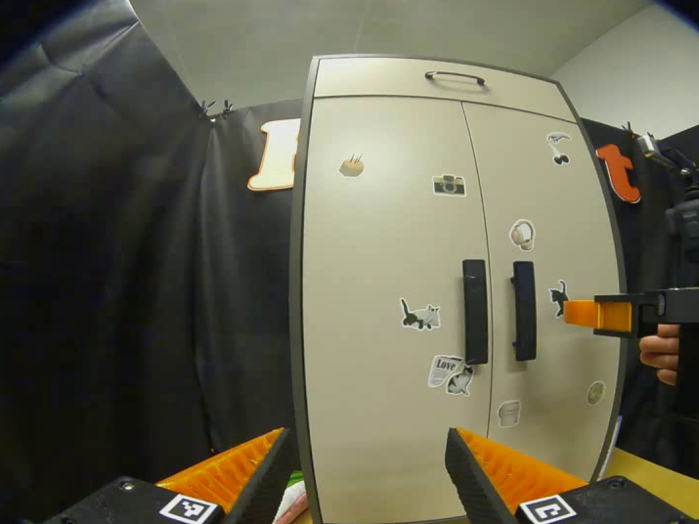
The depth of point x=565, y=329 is 35.0 cm.
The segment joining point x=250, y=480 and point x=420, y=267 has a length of 33.5 cm.
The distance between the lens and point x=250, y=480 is 8.3 cm.
